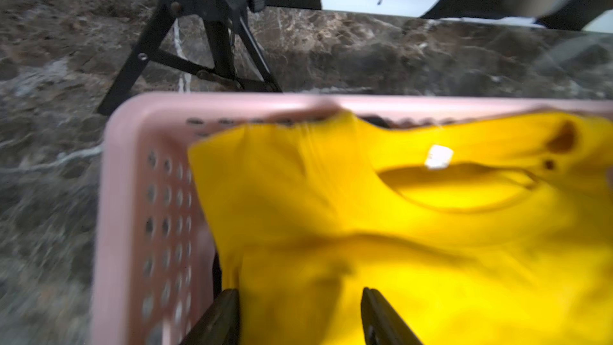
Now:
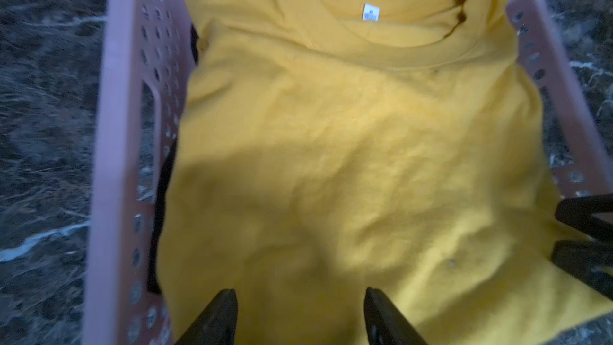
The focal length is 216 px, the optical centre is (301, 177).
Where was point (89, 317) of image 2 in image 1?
out of view
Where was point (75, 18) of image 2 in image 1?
[60, 155]
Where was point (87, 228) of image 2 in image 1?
out of view
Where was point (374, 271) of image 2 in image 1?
out of view
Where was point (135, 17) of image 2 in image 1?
[125, 288]
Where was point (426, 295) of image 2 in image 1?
out of view
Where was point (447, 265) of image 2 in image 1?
out of view
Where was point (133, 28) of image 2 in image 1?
[122, 311]
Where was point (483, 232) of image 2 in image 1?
out of view
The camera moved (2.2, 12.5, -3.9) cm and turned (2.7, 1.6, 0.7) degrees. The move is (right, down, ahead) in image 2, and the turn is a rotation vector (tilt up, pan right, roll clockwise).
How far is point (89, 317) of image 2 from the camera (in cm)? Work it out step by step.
Match in image 1: out of view, so can't triangulate
Depth by eye ~ 8.5 cm
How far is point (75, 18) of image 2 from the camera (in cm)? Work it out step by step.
Match in image 1: (60, 155)
Lens distortion: small, but non-square pixels can throw off triangulation
Depth by eye ~ 18.9 cm
